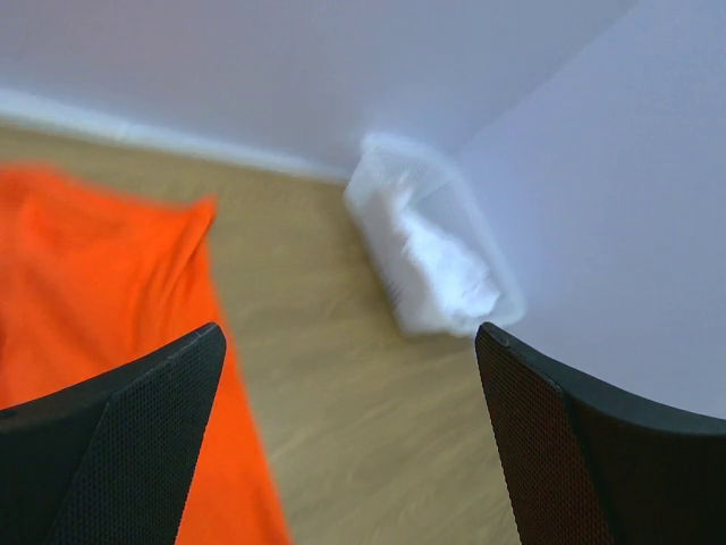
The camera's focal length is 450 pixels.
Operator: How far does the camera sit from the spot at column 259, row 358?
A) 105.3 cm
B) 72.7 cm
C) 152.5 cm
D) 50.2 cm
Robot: D)
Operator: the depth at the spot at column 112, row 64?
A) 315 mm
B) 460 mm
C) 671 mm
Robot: B)
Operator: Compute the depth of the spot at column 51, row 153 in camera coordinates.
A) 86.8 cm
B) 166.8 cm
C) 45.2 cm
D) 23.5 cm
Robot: C)
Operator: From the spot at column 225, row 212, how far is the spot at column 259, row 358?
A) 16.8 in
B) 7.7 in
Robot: B)
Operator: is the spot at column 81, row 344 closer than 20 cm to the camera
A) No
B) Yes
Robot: A)
